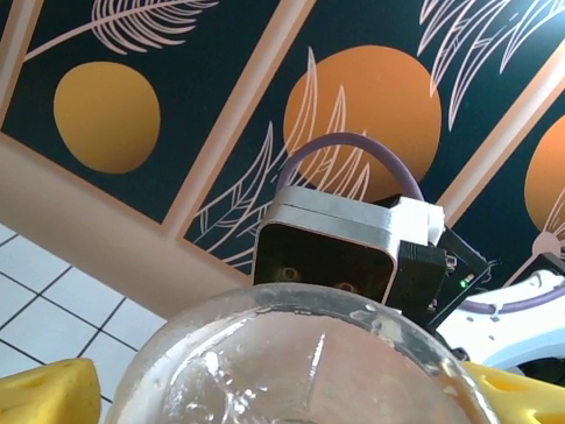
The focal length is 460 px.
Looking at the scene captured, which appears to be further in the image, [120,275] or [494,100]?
[120,275]

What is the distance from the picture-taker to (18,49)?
68.6 cm

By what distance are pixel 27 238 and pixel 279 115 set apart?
1.595 feet

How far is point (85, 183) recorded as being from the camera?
75.1 centimetres

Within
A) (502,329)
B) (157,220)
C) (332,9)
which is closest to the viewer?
(502,329)

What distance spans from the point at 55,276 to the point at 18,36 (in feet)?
1.22

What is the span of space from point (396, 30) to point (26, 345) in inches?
25.04

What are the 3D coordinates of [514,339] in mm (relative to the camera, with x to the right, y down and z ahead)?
(173, 96, 351)

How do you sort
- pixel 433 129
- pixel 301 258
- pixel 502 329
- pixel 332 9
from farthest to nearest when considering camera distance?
pixel 433 129 → pixel 332 9 → pixel 502 329 → pixel 301 258

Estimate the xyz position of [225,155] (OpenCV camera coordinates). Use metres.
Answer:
(-0.089, -0.088, 0.715)

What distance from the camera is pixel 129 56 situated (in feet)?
2.22

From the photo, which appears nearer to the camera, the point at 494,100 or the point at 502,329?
the point at 502,329

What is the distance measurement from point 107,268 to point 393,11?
610 mm

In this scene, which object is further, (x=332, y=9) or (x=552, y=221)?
(x=552, y=221)

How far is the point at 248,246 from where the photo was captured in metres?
0.76

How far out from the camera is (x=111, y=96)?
69.9cm

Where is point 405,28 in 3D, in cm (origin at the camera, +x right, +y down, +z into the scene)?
(16.6, -24.8, 63.0)

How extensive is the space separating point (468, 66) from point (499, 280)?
334 mm

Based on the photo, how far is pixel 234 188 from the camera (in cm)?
73.1

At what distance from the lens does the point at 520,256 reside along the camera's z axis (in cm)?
72.8

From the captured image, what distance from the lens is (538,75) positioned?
25.09 inches

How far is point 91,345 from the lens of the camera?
61.7 centimetres

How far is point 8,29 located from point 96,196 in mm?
284
